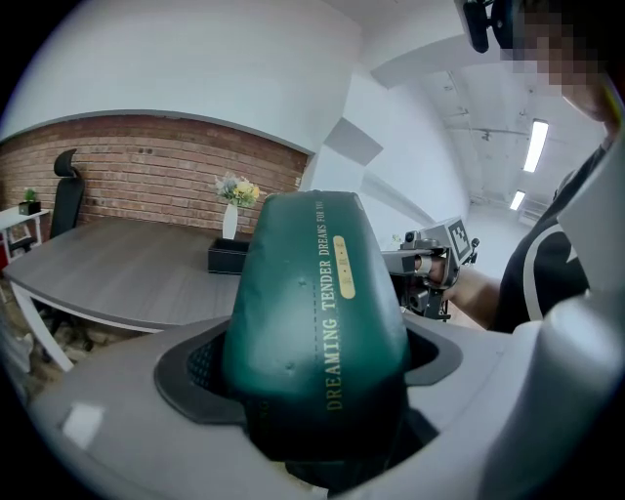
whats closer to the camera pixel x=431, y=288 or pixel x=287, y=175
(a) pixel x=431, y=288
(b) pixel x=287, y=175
(a) pixel x=431, y=288

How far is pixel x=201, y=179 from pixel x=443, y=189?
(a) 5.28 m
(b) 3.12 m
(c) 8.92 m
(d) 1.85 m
(b) 3.12 m

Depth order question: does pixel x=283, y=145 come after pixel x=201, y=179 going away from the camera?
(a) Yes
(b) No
(a) Yes

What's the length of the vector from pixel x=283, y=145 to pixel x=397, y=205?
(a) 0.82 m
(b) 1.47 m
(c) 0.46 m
(b) 1.47 m

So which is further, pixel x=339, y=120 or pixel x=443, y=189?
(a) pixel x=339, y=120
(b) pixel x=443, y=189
(b) pixel x=443, y=189

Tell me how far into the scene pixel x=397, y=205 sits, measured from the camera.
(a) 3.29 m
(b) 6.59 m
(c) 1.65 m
(c) 1.65 m

